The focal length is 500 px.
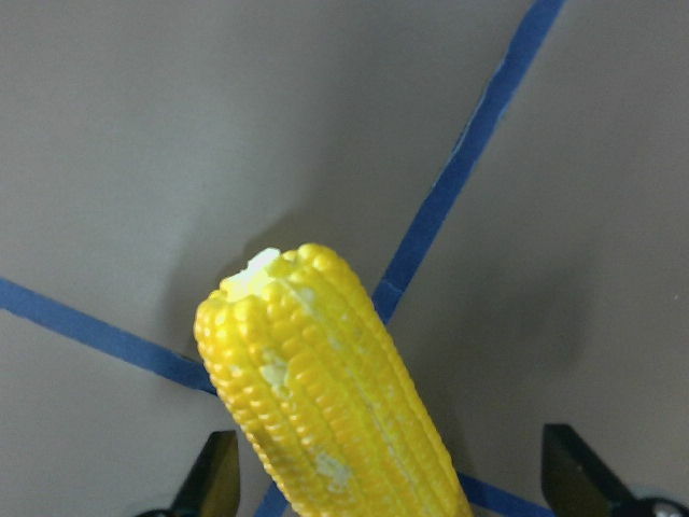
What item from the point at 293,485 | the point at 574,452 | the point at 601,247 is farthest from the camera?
the point at 601,247

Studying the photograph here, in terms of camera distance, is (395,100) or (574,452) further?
(395,100)

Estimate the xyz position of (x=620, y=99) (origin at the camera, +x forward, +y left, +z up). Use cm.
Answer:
(17.9, -9.8, 5.8)

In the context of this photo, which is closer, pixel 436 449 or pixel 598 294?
pixel 436 449

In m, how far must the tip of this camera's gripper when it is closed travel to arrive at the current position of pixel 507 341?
0.064

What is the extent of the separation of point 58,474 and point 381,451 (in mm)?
122

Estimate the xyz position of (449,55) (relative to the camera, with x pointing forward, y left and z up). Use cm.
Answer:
(16.9, -3.5, 7.0)

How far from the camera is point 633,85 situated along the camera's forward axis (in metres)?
0.179

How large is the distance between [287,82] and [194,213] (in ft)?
0.177

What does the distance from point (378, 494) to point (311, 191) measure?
98 mm

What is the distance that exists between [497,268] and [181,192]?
11.6 cm

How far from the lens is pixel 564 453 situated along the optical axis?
129 millimetres

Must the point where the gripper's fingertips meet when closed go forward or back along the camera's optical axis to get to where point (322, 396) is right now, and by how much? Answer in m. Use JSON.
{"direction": "back", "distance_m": 0.022}

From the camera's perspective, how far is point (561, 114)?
7.00 inches

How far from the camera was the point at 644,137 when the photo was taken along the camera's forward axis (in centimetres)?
18.3

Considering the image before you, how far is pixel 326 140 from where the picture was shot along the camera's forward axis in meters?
0.169

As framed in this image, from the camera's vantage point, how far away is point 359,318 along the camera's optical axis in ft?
0.475

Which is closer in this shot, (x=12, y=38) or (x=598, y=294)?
(x=12, y=38)

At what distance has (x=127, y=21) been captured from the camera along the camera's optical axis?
15.5cm

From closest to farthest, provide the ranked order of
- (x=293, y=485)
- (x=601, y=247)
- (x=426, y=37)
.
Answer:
(x=293, y=485)
(x=426, y=37)
(x=601, y=247)

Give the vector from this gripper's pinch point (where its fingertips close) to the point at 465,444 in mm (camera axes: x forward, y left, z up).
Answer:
(38, -34, -15)

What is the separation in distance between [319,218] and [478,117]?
6.6 centimetres

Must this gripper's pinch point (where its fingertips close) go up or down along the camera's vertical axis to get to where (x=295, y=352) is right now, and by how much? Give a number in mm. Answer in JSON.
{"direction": "up", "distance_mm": 32}

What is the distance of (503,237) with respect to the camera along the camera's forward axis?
0.602 feet

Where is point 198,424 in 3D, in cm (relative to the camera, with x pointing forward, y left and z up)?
(18.4, 5.5, -6.0)

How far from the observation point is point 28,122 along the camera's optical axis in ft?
0.516

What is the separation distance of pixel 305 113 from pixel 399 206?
0.149 ft
